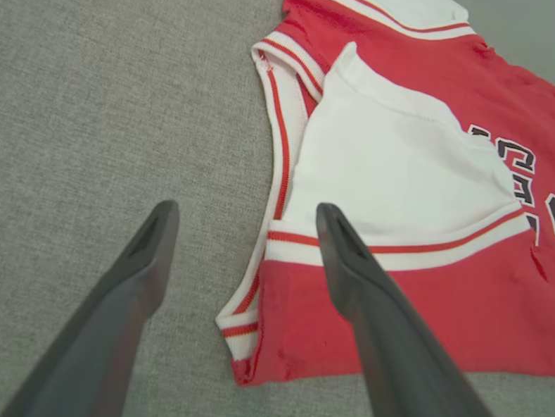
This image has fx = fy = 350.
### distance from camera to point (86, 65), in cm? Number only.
14

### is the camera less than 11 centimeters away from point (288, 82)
Nope.

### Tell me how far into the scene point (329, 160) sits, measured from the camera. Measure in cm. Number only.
18

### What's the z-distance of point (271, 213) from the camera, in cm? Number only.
16

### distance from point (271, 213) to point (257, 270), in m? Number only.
0.03

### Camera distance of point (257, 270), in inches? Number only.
6

